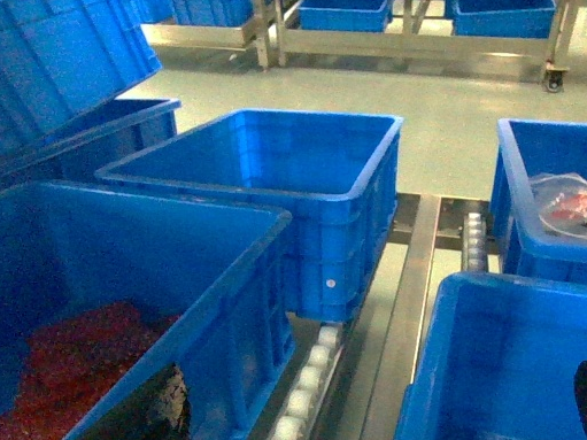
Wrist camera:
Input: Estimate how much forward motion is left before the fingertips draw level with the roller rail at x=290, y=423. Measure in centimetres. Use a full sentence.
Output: In the gripper's forward direction, the gap from the tips to the roller rail at x=290, y=423 measures 24.2 centimetres.
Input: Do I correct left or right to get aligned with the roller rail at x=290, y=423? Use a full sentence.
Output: Relative to the end effector, the roller rail at x=290, y=423 falls on the left.
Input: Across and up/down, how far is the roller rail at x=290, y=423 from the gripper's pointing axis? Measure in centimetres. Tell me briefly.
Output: Move 5.6 centimetres left and 28.0 centimetres down.
